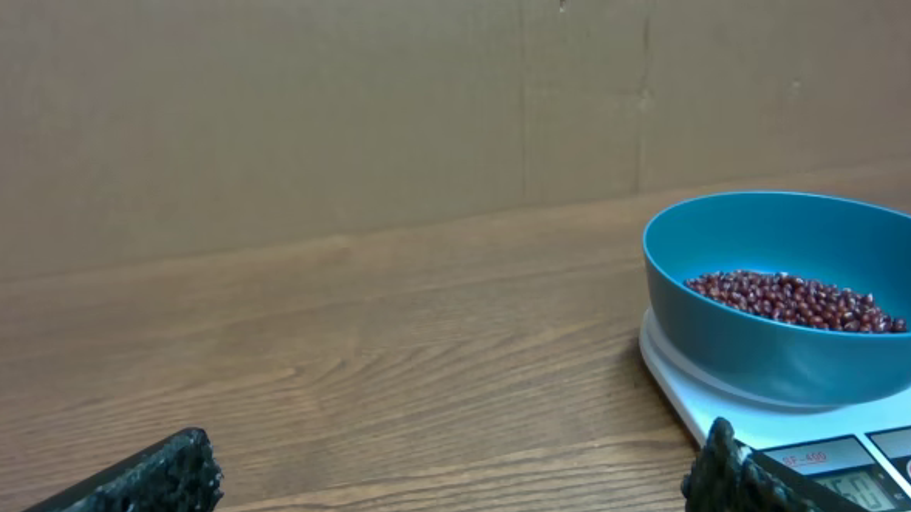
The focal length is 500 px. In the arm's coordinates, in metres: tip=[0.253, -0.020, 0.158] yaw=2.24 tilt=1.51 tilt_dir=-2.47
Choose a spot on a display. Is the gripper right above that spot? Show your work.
Display: at (854, 484)
Going straight down, the gripper lands: below the image
Gap right in the image: about 0.184 m
Gap up in the image: about 0.097 m
Image right, in the arm's axes = (cos(yaw), sin(yaw)) = (cos(2.24), sin(2.24)) = (-0.620, 0.784)
Image up, in the arm's axes = (-sin(yaw), cos(yaw)) = (-0.784, -0.620)
Move = gap right * image right + gap up * image up = 0.184 * (-0.620, 0.784) + 0.097 * (-0.784, -0.620) = (-0.190, 0.084) m
Goal = tip + move = (0.253, -0.020) + (-0.190, 0.084) = (0.063, 0.064) m
Distance to move = sqrt((-0.190)^2 + 0.084^2) = 0.208 m
Lined up (within 0.02 m)? 0.208 >= 0.02, so no
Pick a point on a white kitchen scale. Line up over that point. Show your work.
White kitchen scale: at (874, 447)
Going straight down, the gripper lands: below the image
Gap right in the image: about 0.206 m
Gap up in the image: about 0.117 m
Image right, in the arm's axes = (cos(yaw), sin(yaw)) = (cos(2.24), sin(2.24)) = (-0.620, 0.784)
Image up, in the arm's axes = (-sin(yaw), cos(yaw)) = (-0.784, -0.620)
Move = gap right * image right + gap up * image up = 0.206 * (-0.620, 0.784) + 0.117 * (-0.784, -0.620) = (-0.219, 0.089) m
Goal = tip + move = (0.253, -0.020) + (-0.219, 0.089) = (0.034, 0.069) m
Distance to move = sqrt((-0.219)^2 + 0.089^2) = 0.236 m
Lined up to begin with (within 0.02 m)? 0.236 >= 0.02, so no
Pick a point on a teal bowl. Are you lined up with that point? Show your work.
Teal bowl: at (854, 245)
Going straight down, the gripper lands: below the image
Gap right in the image: about 0.251 m
Gap up in the image: about 0.227 m
Image right, in the arm's axes = (cos(yaw), sin(yaw)) = (cos(2.24), sin(2.24)) = (-0.620, 0.784)
Image up, in the arm's axes = (-sin(yaw), cos(yaw)) = (-0.784, -0.620)
Move = gap right * image right + gap up * image up = 0.251 * (-0.620, 0.784) + 0.227 * (-0.784, -0.620) = (-0.334, 0.056) m
Goal = tip + move = (0.253, -0.020) + (-0.334, 0.056) = (-0.081, 0.036) m
Distance to move = sqrt((-0.334)^2 + 0.056^2) = 0.339 m
Lined up (within 0.02 m)? 0.339 >= 0.02, so no
